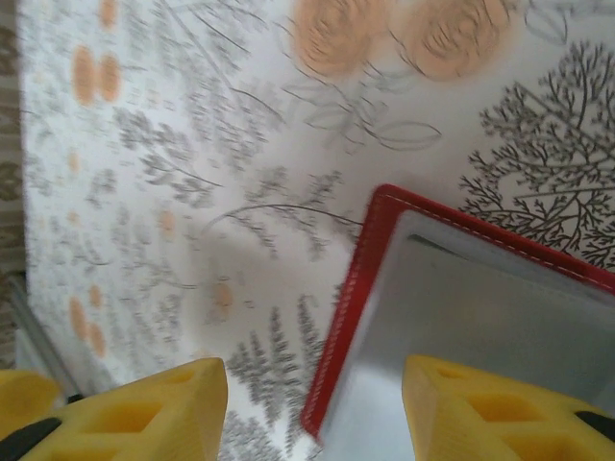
Input: How far away does the red card holder located at (351, 288) sit from the point where this was shot? Roughly is fine.
Output: 5 inches
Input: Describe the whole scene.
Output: A white surface printed with orange flowers and dark leafy sprigs fills much of the view, and a flat object with a red border and a grey, smooth-looking interior lies on it at the right. Two yellow gripper fingers reach in from the bottom edge. The left side is blurry, with a patterned brownish area and a thin grey bar near the edge.
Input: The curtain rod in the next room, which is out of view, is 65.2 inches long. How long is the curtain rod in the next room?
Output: 65.2 inches
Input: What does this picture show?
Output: A close-up, tilted view of a red-edged object with a pale grey inner surface on a white cloth or covering printed with flowers and leaves, with yellow gripper fingers at the bottom.
